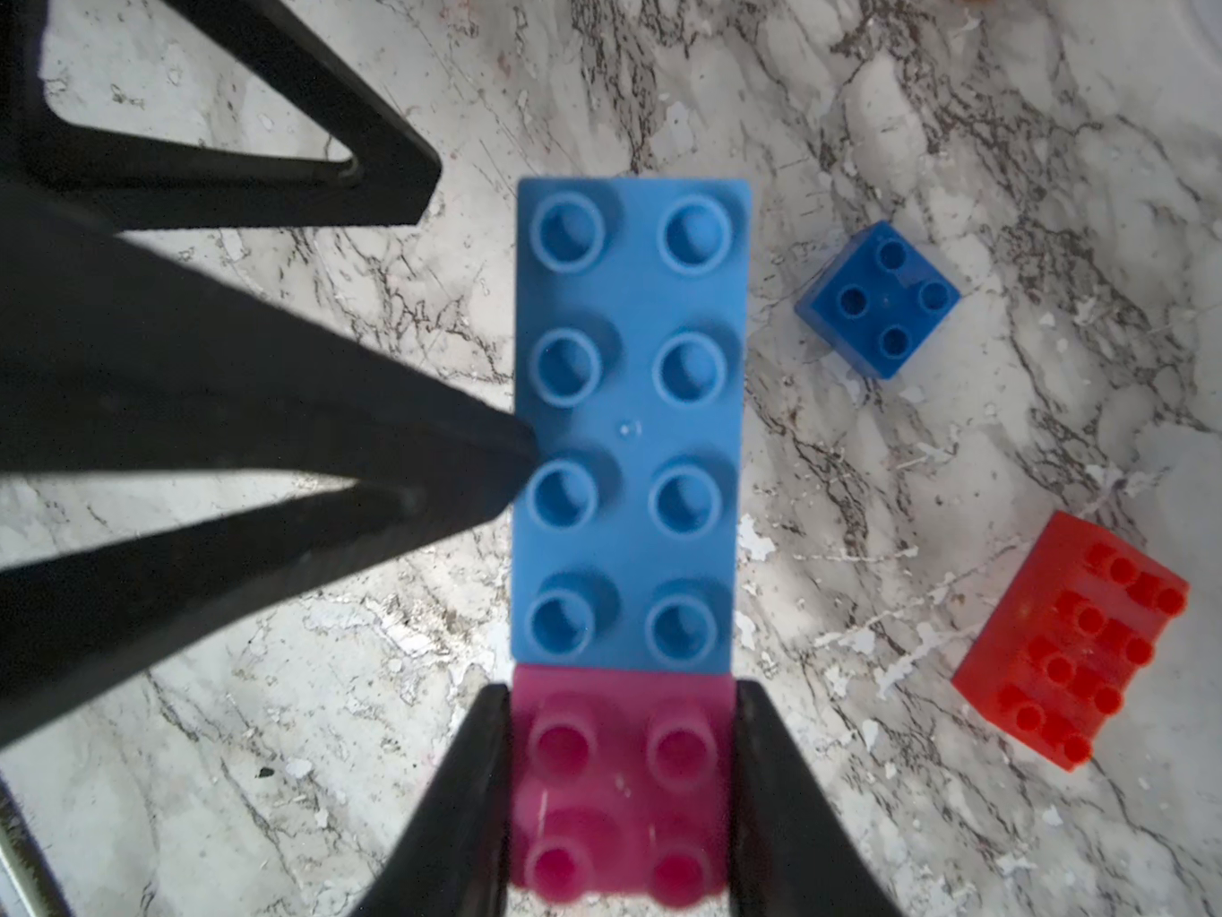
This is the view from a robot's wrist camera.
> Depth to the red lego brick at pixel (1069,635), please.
~178mm.
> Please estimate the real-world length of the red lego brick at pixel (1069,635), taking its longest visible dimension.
~61mm.
